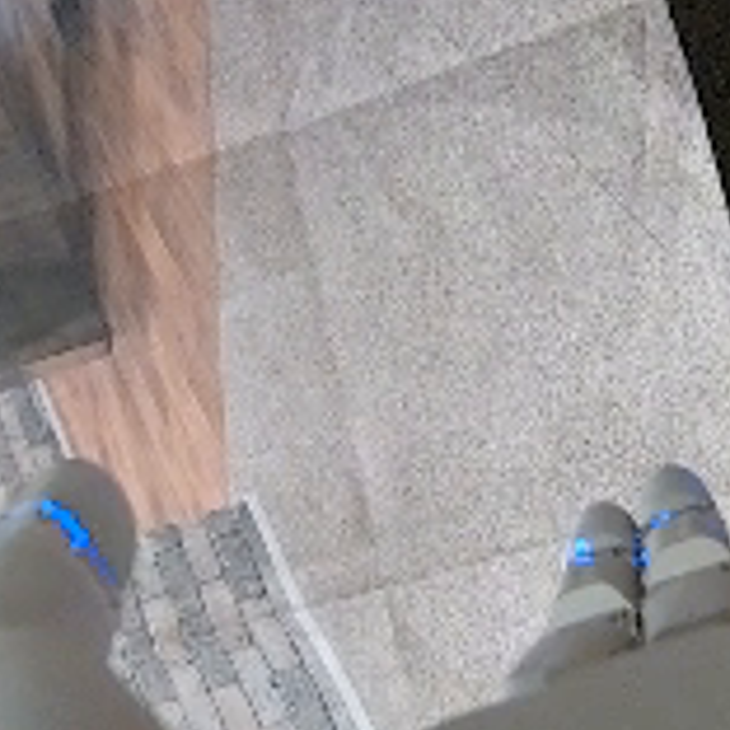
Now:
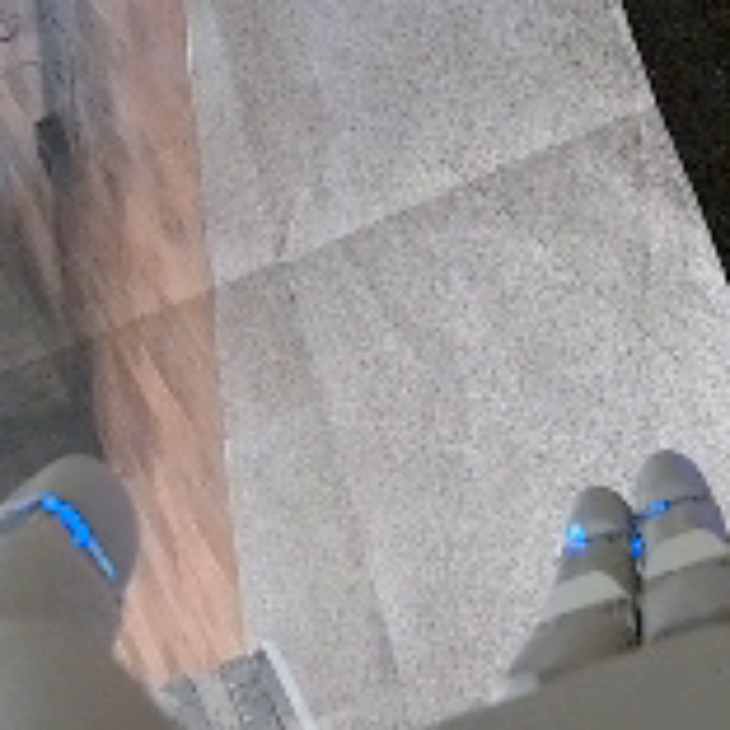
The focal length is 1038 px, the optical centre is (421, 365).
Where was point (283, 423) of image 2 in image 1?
[275, 287]
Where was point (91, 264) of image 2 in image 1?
[97, 121]
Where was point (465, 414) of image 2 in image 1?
[453, 288]
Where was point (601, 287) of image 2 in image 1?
[593, 173]
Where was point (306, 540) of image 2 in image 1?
[293, 400]
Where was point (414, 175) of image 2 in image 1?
[418, 51]
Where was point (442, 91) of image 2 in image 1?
out of view
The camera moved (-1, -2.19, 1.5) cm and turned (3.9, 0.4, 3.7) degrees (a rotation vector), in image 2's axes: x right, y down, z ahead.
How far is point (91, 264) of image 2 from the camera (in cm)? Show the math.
Same point in image 1: (97, 121)
Lens distortion: small, but non-square pixels can throw off triangulation
Depth ≈ 54.0 cm
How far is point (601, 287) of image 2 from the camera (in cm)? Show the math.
Same point in image 1: (593, 173)
Lens distortion: small, but non-square pixels can throw off triangulation
Depth ≈ 47.5 cm
